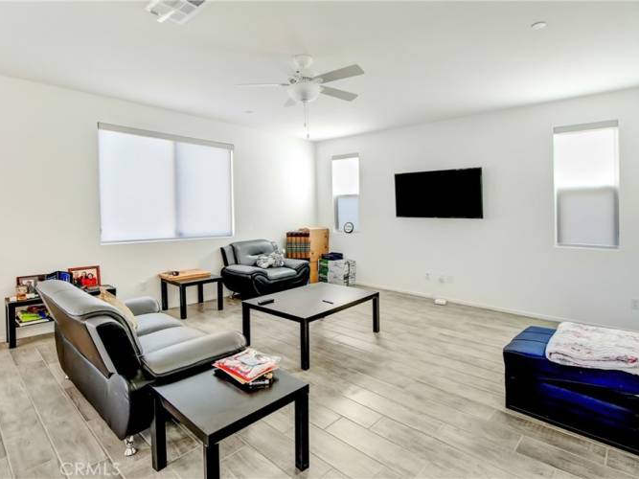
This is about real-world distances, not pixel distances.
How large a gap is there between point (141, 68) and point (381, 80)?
2.44 meters

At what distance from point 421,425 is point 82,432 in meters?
2.13

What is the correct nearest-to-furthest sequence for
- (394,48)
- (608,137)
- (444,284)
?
(394,48), (608,137), (444,284)

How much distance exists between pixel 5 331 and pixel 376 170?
220 inches

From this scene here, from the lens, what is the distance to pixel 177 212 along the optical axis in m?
5.18

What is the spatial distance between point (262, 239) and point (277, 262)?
83cm

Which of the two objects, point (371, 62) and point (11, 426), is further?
point (371, 62)

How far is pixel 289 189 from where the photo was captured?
22.4ft

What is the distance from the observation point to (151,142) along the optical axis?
486 centimetres

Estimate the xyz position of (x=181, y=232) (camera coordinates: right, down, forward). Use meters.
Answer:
(-2.04, -0.11, 5.23)

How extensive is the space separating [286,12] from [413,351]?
10.2 feet

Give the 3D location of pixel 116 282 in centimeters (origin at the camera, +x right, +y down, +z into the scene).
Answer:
(-260, 54, 450)

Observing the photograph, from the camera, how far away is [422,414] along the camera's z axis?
8.19 ft

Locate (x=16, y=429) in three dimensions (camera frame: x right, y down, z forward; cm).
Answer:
(-191, 120, 219)

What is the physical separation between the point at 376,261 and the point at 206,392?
499cm

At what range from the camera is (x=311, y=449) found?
210cm

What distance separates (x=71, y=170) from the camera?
13.5ft

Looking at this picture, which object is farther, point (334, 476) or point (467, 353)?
point (467, 353)

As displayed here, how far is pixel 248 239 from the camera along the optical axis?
20.1ft

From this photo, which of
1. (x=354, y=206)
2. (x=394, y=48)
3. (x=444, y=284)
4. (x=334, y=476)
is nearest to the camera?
(x=334, y=476)

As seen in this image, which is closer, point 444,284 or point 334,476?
point 334,476

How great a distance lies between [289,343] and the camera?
376cm

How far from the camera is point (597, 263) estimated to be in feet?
14.5
